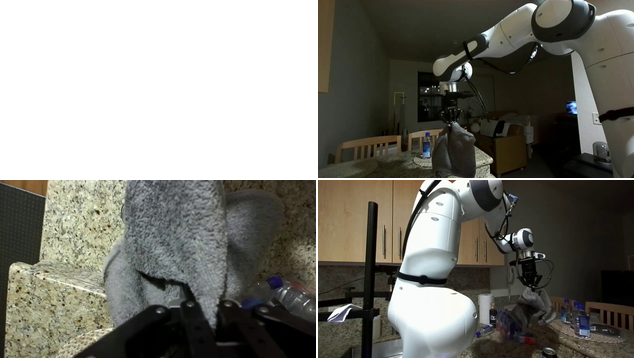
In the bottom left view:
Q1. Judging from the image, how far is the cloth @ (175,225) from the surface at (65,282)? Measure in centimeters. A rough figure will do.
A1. About 41 centimeters, straight-line.

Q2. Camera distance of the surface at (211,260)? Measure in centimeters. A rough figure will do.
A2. About 14 centimeters from the camera.

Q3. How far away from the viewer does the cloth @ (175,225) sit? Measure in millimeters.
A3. It's 142 millimeters away.

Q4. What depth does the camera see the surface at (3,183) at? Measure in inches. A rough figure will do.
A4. The camera is 54 inches from the surface at (3,183).

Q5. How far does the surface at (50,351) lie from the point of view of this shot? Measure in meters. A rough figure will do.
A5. Its depth is about 0.54 meters.

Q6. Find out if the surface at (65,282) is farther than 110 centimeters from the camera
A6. no

